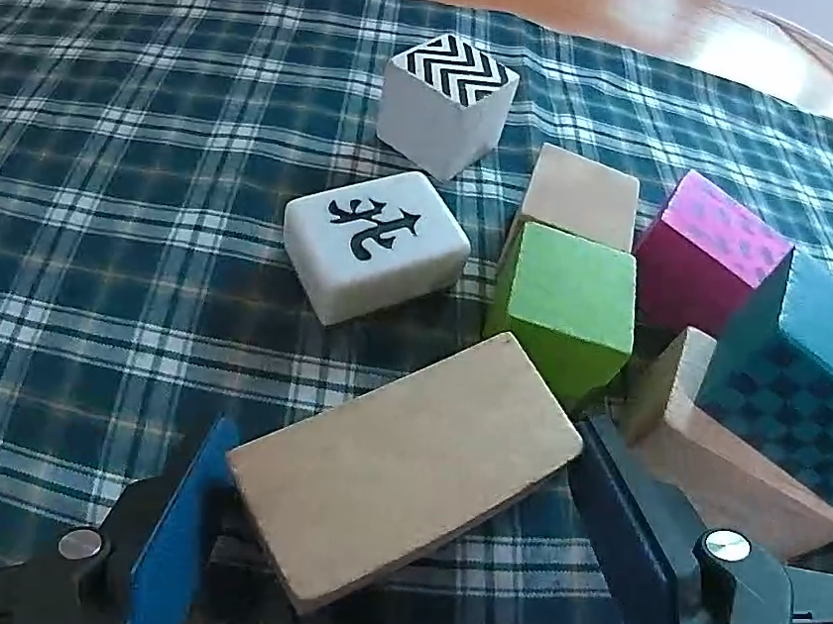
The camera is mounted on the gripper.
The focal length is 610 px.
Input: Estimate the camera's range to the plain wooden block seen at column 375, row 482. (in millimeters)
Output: Its depth is about 98 mm.
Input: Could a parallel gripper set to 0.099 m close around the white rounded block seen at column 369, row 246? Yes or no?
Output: yes
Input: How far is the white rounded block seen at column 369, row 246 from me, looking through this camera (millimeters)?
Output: 143 mm.
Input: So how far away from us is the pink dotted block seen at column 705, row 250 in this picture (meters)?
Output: Somewhere near 0.146 m.
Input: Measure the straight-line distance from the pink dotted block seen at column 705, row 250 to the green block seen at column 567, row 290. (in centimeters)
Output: 4.6 cm or so.
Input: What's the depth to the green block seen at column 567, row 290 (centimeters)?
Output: 13.1 cm or so.
